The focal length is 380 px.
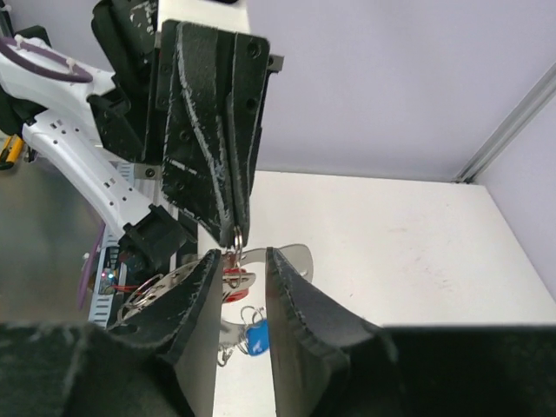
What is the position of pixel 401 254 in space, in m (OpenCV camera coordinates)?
(0.243, 0.093, 0.765)

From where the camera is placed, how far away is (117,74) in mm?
280

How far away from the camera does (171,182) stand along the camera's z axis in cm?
22.5

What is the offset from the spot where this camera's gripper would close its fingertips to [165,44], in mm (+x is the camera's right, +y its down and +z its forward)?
(-51, -113, 61)

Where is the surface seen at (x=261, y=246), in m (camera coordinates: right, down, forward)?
(-0.032, 0.071, 0.699)

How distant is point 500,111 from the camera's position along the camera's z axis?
0.859 meters

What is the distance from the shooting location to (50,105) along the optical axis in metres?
0.389

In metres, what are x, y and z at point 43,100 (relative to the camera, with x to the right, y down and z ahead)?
(-0.259, -0.119, 0.391)

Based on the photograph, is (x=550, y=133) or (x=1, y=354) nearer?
(x=1, y=354)

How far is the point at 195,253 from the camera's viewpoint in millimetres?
660

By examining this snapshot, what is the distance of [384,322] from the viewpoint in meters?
0.661

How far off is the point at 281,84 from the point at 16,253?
0.563 m

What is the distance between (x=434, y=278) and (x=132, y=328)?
760mm

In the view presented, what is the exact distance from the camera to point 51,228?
2.030 ft

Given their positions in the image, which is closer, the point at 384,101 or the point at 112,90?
the point at 112,90

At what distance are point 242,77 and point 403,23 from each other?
0.576 meters

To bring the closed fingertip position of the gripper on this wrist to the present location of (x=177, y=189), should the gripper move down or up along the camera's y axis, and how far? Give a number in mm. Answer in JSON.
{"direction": "up", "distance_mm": 30}

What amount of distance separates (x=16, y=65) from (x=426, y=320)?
71.5 centimetres

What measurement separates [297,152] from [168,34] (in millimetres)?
683

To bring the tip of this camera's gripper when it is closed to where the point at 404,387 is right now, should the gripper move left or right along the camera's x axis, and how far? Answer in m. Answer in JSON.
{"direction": "right", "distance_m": 0.024}

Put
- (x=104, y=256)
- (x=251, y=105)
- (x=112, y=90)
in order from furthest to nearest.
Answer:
(x=104, y=256) → (x=112, y=90) → (x=251, y=105)

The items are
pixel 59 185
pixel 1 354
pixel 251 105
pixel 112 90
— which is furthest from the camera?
pixel 59 185

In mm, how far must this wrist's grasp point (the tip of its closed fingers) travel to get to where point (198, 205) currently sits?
63

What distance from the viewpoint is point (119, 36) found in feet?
0.865

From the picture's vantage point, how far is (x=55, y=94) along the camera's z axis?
0.370 m

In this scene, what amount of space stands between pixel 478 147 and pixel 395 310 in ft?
1.629

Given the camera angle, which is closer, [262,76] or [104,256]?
[262,76]
